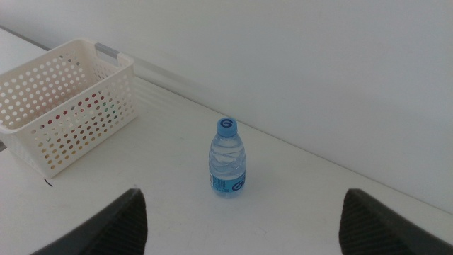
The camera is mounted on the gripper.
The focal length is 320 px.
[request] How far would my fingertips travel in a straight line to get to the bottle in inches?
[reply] 15.2in.
